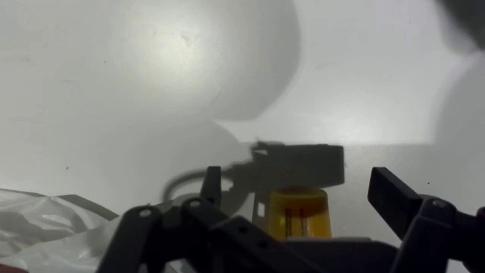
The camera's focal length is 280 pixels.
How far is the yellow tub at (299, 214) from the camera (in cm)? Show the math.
True size ≈ 3.8 cm
Edge pixels: (269, 215), (329, 212)
Apparent size = √((329 − 269)² + (215 − 212)²) = 60 px
Distance = focal length × true size ÷ apparent size = 280 × 3.8 ÷ 60 = 17.7 cm
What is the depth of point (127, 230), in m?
0.097
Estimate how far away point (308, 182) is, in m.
0.211
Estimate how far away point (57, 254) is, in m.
0.193
